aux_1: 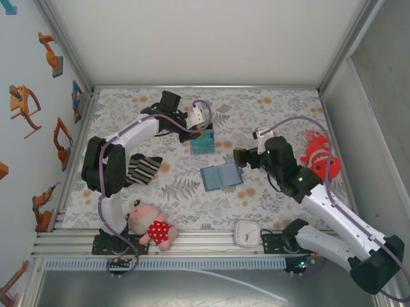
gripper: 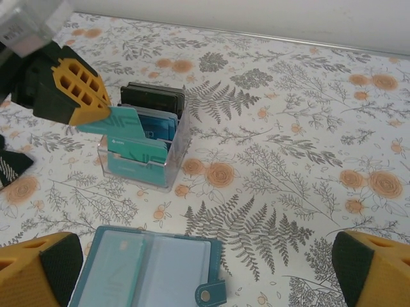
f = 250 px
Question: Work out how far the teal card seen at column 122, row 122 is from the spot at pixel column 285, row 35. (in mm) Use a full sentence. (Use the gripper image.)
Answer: A straight line from the teal card seen at column 122, row 122 to the spot at pixel column 285, row 35 would be 462 millimeters long.

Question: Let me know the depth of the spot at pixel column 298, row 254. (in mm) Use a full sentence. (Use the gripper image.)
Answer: The depth at the spot at pixel column 298, row 254 is 290 millimeters.

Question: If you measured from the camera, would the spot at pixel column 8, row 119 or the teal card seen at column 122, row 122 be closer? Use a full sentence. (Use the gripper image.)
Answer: From the camera's viewpoint, the closer of the spot at pixel column 8, row 119 and the teal card seen at column 122, row 122 is the teal card seen at column 122, row 122.

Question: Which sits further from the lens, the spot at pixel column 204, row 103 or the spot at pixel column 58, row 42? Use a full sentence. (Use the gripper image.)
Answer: Checking the spot at pixel column 58, row 42 against the spot at pixel column 204, row 103, the farther from the camera turns out to be the spot at pixel column 58, row 42.

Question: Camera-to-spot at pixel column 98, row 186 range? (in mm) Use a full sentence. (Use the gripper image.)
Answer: The depth of the spot at pixel column 98, row 186 is 362 millimeters.

